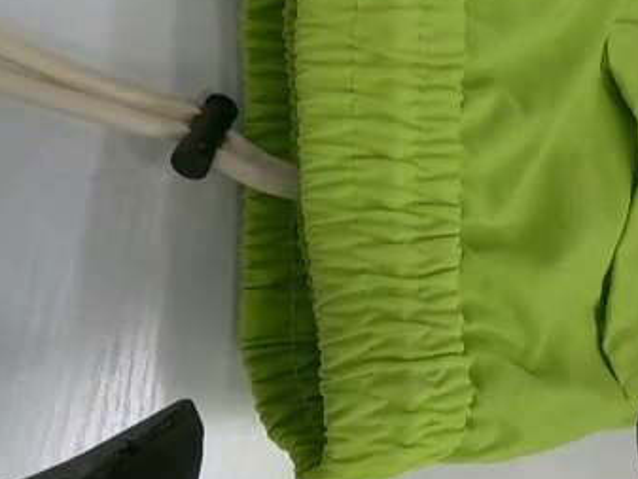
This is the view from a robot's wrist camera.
**Question:** Give the depth of the pale drawstring at x=2, y=55 relative to the camera.
**Answer:** approximately 161 mm

**Question:** Does the camera see the surface at x=481, y=192 from a shorter distance than the surface at x=315, y=175? Write 1 for yes and 0 for no.
**Answer:** 0

**Question:** what depth is the waistband at x=419, y=434 at
**Answer:** approximately 170 mm

